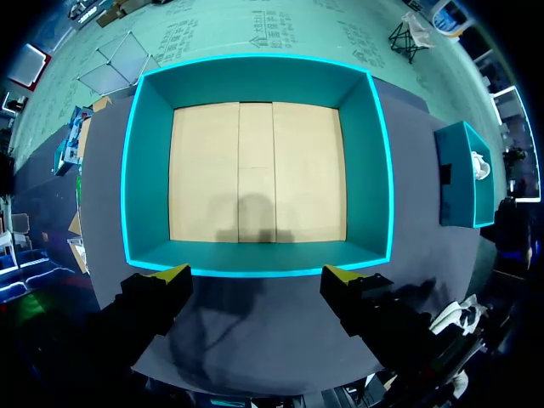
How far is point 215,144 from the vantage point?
320 mm

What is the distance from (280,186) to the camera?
1.072 feet

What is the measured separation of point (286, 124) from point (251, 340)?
48.8cm

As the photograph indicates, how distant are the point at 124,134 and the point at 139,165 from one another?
221 millimetres

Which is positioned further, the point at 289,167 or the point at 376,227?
the point at 289,167

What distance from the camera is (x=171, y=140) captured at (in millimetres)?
315

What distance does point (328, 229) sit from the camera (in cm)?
33.1

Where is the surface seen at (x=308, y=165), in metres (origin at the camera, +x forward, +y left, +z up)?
(0.328, -0.083, 0.072)

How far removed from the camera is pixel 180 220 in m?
0.321

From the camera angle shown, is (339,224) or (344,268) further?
(339,224)

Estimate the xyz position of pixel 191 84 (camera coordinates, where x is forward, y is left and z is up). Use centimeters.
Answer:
(23.5, 12.3, 19.9)

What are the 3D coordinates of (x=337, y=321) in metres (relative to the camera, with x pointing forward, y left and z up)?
(0.348, -0.179, -0.292)

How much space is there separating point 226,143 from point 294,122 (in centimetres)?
13.7

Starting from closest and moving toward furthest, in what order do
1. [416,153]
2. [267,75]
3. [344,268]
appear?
[344,268] → [267,75] → [416,153]

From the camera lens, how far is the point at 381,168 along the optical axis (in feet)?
0.704

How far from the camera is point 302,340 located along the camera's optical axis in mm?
345

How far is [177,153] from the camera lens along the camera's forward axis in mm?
317

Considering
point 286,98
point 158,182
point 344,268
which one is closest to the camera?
point 344,268

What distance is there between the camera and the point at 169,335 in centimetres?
33.5

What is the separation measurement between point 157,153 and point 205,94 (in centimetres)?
13.8

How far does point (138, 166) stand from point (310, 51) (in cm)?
46.7

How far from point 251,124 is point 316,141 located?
13.1cm

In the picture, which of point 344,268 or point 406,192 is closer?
point 344,268
